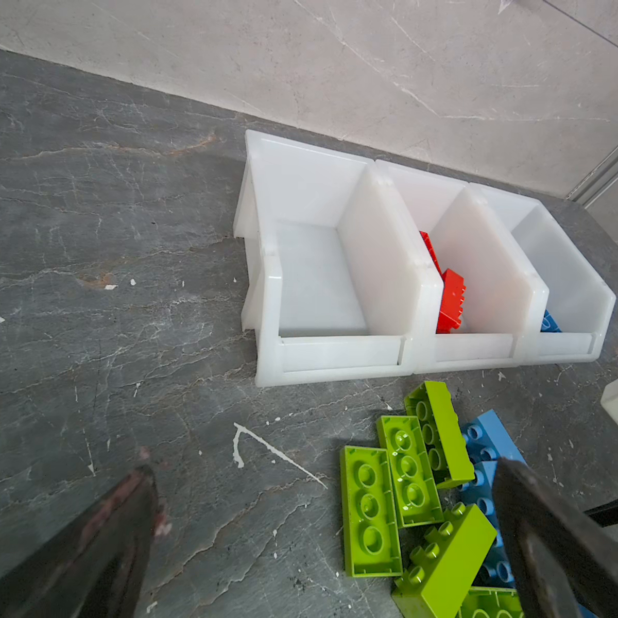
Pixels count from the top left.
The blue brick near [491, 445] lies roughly 20 cm from the fingertips.
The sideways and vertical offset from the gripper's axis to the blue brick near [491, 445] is 12 cm to the right and 12 cm down.
